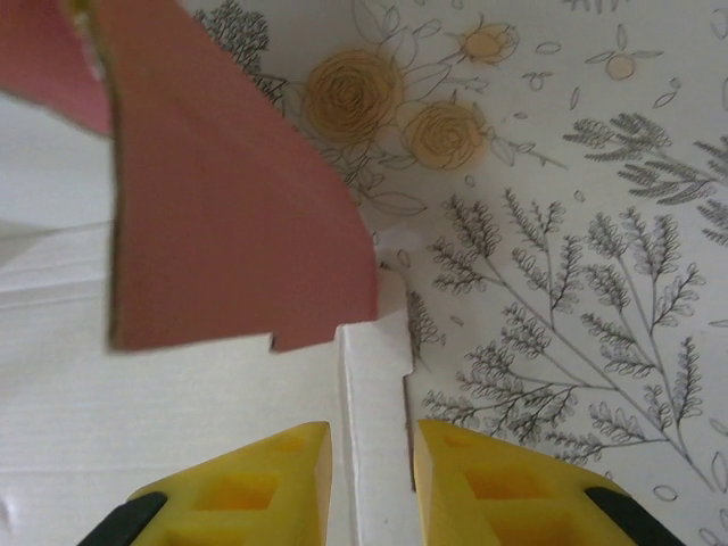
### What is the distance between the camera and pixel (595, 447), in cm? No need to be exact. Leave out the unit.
14

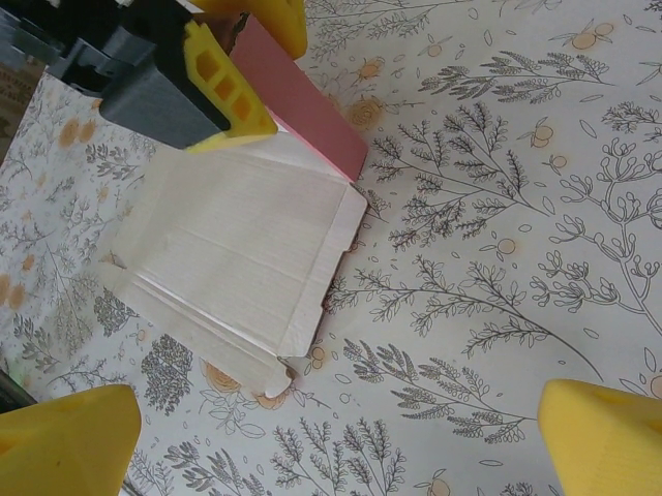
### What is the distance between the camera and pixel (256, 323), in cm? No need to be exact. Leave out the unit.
29

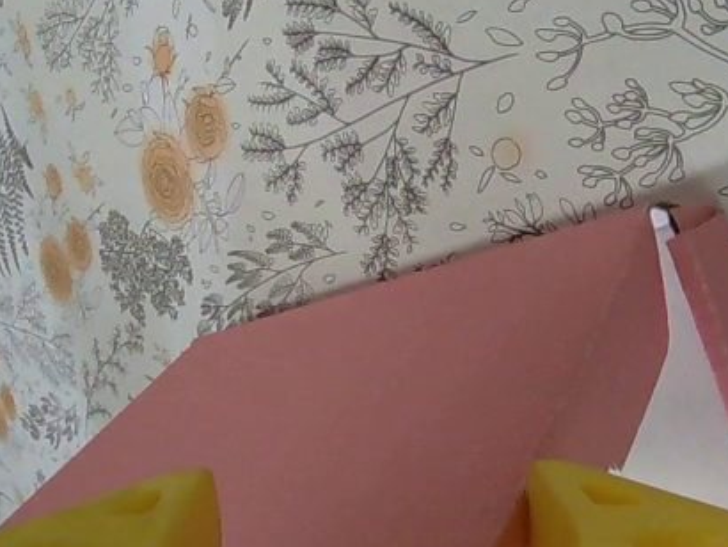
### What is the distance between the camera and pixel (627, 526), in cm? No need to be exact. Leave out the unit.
7

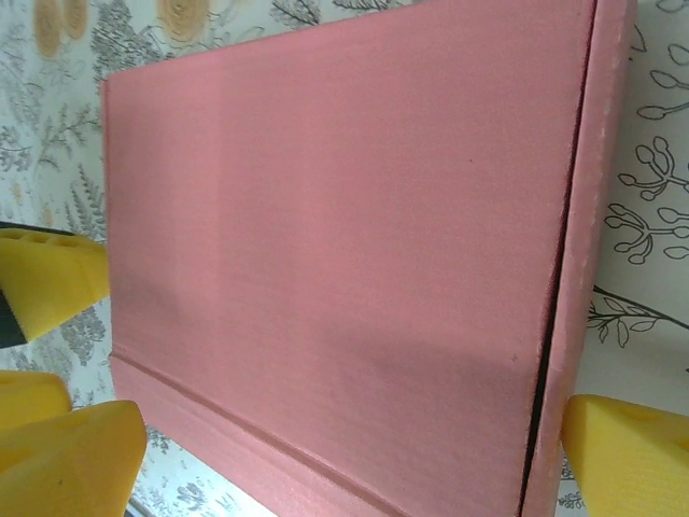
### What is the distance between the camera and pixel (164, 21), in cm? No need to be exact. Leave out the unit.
20

